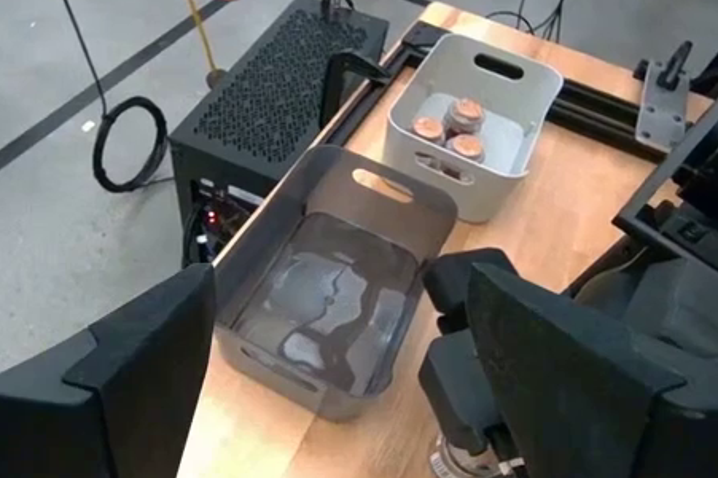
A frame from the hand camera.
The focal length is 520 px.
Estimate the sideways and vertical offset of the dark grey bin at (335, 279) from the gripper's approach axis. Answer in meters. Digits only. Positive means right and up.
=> 0.027, -0.165
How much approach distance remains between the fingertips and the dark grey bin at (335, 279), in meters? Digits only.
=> 0.315
